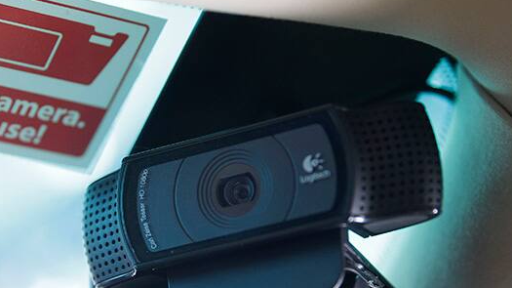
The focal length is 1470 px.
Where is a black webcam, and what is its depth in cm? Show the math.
Location: (262, 186)
Opposite edges: (84, 227), (435, 148)
Size in the image = √((435 - 84)² + (227 - 148)²) = 360 px
Real size ≈ 9.2 cm
Depth = focal length × real size / size in the image = 1470 × 9.2 / 360 = 37.6 cm
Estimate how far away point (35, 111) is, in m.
0.403
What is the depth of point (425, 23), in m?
0.377
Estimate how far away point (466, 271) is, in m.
0.437
